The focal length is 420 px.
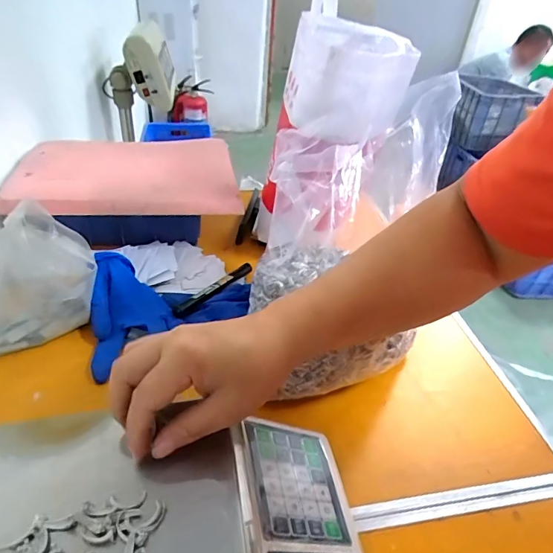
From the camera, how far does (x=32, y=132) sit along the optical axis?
124.4cm

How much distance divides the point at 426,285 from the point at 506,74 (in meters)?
2.245

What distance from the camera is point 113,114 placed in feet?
4.148

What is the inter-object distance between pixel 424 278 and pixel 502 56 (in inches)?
89.32

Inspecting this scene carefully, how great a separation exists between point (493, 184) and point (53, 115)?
129.4 cm

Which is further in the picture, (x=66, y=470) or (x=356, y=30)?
(x=356, y=30)

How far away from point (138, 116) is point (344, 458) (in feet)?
4.098

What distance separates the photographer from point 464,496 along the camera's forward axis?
1.270ft

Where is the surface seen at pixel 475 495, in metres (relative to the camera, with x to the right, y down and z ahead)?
(0.181, 0.200, 0.388)

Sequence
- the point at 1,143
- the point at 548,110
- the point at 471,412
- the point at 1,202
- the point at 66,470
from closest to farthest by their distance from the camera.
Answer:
1. the point at 548,110
2. the point at 66,470
3. the point at 471,412
4. the point at 1,202
5. the point at 1,143

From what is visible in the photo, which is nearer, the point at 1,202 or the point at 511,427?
the point at 511,427

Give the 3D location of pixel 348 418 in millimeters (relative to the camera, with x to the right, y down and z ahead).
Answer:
(76, 150, 445)

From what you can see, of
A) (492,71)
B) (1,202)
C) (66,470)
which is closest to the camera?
(66,470)

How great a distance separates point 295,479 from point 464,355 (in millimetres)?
314

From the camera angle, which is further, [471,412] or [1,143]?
[1,143]

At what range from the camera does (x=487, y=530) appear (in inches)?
14.51

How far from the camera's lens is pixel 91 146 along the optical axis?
2.259ft

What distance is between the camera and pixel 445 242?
0.300 m

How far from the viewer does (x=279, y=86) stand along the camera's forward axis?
8.617 feet

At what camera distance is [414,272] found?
30.1 centimetres

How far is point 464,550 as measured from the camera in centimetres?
35.4

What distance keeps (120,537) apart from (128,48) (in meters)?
1.034

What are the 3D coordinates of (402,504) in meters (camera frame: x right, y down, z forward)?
(0.112, 0.203, 0.377)
